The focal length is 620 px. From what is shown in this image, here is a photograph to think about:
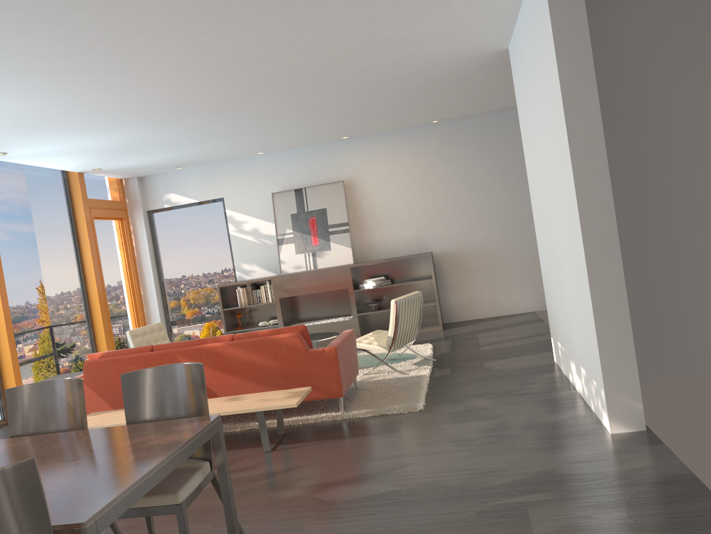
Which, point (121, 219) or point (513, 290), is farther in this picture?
point (121, 219)

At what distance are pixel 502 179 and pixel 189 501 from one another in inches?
305

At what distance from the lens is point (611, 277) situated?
392 cm

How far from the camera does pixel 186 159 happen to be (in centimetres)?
946

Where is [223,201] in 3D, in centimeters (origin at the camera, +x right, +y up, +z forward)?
(-221, 101, 1034)

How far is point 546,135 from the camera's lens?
4.68 meters

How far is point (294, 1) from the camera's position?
13.7 feet

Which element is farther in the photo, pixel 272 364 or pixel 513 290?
pixel 513 290

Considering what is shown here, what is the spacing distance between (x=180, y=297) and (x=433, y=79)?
5971mm

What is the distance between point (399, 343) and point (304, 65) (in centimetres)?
301

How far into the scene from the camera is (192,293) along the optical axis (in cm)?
1055

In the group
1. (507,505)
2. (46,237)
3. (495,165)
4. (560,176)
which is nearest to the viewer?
(507,505)

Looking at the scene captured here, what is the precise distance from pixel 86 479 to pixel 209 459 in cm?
85

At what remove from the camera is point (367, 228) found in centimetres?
993

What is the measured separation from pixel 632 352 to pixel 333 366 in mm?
2352

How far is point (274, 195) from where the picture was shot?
394 inches

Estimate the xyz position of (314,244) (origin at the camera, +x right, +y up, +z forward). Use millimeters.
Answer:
(-656, 273, 9779)

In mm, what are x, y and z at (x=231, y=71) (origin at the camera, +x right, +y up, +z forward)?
(-1101, 1688, 5468)

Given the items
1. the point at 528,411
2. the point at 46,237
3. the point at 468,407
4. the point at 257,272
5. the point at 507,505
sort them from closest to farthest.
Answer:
the point at 507,505 → the point at 528,411 → the point at 468,407 → the point at 46,237 → the point at 257,272

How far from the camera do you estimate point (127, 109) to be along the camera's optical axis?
6174 mm

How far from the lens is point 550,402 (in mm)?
4821

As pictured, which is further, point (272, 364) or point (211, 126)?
point (211, 126)

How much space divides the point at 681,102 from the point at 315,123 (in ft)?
15.4
